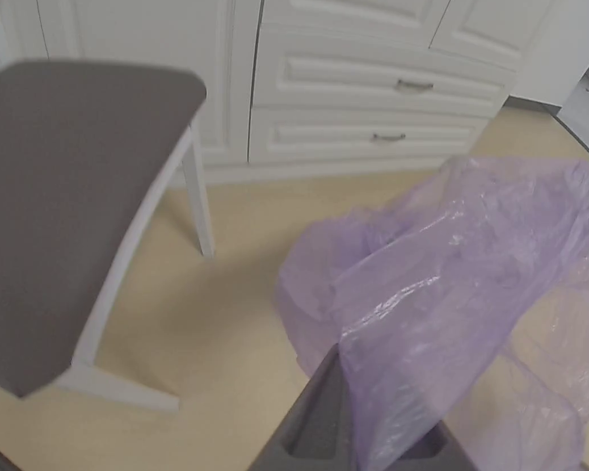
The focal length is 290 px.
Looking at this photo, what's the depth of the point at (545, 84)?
Somewhere near 138.0 cm.
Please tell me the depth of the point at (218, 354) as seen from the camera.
About 58.5 cm from the camera.
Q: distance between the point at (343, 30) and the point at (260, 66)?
The distance is about 18.4 cm.
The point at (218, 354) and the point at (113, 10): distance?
Somewhere around 65.2 cm.
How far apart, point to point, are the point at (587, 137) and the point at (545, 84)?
About 80.4 cm, straight-line.
